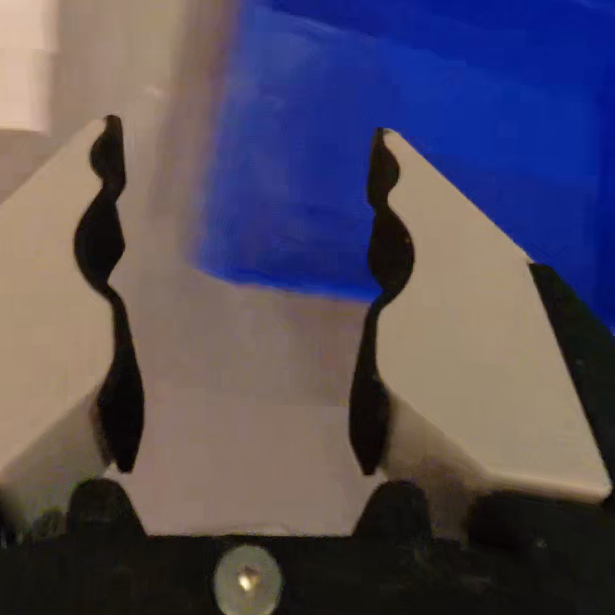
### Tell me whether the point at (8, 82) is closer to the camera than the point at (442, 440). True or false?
false

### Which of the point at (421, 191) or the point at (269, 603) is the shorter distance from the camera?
Between the point at (421, 191) and the point at (269, 603), the one more in the foreground is the point at (269, 603).

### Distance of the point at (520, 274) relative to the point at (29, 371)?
A straight line from the point at (29, 371) to the point at (520, 274) would be 72 mm long.

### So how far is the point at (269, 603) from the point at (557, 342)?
Measured in 3D, the distance from the point at (269, 603) to the point at (557, 342) is 50 mm.

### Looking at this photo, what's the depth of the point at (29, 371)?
The point at (29, 371) appears at a camera distance of 74 mm.

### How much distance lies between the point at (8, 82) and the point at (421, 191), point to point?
The real-world distance between the point at (8, 82) and the point at (421, 191) is approximately 240 mm.

